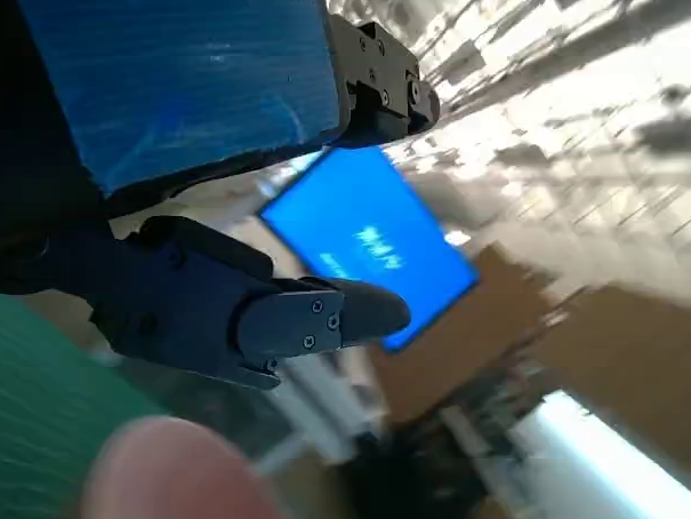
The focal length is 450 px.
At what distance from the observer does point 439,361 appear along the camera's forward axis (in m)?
3.40

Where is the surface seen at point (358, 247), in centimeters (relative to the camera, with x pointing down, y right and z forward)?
(-3.2, 3.3, 117.5)

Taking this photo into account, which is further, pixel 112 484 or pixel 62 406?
pixel 62 406

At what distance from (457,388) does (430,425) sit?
1.306ft

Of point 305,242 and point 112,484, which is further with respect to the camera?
point 305,242

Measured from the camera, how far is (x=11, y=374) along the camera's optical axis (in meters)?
0.35

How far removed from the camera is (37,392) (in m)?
0.36

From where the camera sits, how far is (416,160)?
5.39 metres

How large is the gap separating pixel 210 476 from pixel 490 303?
339.8cm

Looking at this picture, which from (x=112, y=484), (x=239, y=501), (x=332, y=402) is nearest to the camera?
(x=112, y=484)

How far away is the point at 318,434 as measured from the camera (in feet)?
3.66

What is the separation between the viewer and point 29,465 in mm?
310

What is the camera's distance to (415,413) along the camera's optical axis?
333.4cm

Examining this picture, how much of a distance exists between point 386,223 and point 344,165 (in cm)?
18.9

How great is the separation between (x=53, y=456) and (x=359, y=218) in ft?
2.99

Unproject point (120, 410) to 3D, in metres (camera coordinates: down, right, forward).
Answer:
(0.149, -0.221, 0.439)

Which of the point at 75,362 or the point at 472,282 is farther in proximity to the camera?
the point at 472,282

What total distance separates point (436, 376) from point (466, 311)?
0.55 m

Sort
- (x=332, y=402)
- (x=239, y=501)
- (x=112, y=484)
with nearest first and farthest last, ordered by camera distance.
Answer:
(x=112, y=484) < (x=239, y=501) < (x=332, y=402)

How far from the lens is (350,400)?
1127 mm

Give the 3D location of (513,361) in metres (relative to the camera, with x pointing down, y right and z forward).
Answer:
(0.786, 1.293, 3.423)

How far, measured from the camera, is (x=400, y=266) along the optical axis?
47.52 inches

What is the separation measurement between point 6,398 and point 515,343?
3.53m
